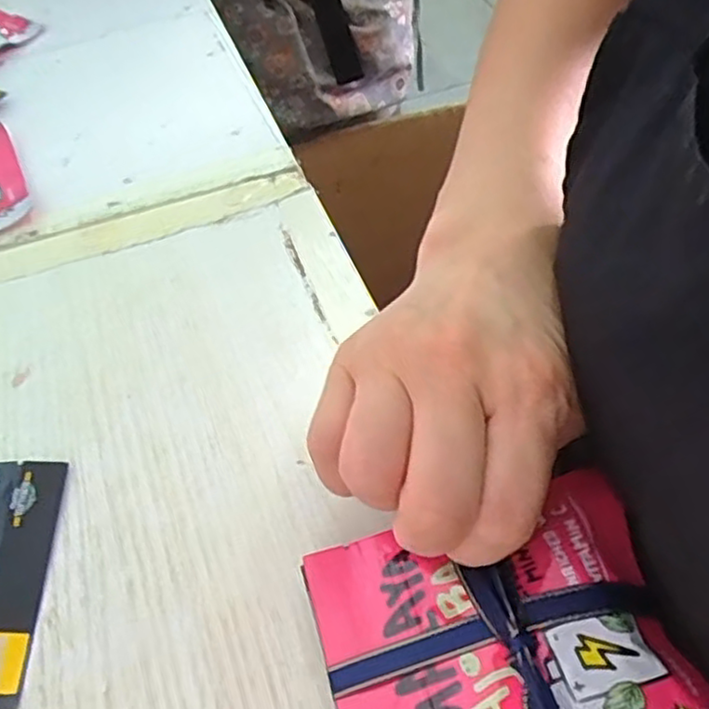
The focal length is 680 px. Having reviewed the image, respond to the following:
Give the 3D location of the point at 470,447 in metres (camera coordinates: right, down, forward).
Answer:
(0.031, 0.025, 0.190)

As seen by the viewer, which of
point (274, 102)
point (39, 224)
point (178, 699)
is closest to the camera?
point (178, 699)

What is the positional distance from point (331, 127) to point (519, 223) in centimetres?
63.5

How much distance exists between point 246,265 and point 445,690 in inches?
8.22

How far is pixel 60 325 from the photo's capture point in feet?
1.018

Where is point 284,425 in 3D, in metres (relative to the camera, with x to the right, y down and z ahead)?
(-0.029, 0.029, 0.280)

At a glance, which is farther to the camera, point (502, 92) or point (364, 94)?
point (364, 94)

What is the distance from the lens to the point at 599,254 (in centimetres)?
18.4

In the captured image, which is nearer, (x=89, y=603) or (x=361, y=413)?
(x=361, y=413)

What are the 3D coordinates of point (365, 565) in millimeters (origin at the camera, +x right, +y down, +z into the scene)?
(3, 71, 232)

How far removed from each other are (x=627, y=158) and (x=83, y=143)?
0.320 metres

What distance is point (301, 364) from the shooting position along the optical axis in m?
0.299

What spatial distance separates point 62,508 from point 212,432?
0.213 feet

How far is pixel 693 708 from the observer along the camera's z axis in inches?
7.55

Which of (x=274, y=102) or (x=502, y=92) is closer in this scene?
(x=502, y=92)

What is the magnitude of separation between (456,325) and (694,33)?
0.091m

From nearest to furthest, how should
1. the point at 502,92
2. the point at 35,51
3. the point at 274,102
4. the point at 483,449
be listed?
the point at 483,449 < the point at 502,92 < the point at 35,51 < the point at 274,102

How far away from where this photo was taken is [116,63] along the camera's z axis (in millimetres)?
435

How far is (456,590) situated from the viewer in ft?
0.712

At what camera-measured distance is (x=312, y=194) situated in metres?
0.362

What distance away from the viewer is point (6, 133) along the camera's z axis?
1.269 ft

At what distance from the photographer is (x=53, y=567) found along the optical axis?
243 mm

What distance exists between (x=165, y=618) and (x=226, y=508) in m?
0.044
